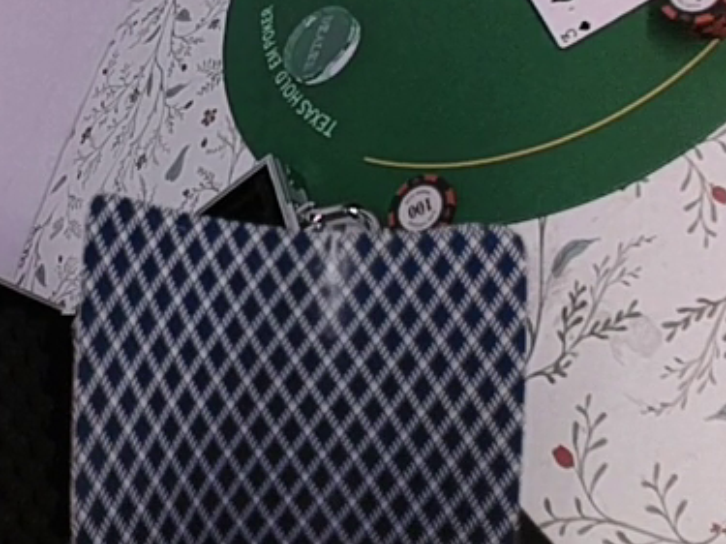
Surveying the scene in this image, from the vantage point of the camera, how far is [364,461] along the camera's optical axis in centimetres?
7.4

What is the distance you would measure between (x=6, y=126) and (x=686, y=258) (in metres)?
0.60

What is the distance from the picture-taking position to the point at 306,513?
0.238 ft

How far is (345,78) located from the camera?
41.6 centimetres

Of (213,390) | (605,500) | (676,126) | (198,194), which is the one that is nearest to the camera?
(213,390)

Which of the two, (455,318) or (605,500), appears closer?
(455,318)

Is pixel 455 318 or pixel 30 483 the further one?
pixel 30 483

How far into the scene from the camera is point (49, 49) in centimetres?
59.8

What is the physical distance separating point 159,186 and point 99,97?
0.20m

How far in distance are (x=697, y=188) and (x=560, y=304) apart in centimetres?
8.2

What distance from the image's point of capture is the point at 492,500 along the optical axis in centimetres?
7.4

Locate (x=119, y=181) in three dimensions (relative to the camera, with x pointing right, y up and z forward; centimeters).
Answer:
(-21.1, 7.6, 54.0)

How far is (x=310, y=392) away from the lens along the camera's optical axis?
0.244 feet

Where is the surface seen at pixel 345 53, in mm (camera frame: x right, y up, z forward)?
(-11, 144, 419)

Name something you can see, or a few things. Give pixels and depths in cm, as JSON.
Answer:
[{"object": "blue-checked card", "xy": [304, 440], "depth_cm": 7.3}]

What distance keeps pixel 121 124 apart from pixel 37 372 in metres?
0.26

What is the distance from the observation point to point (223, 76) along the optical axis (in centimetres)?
49.8

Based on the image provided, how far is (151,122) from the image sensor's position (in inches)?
21.20
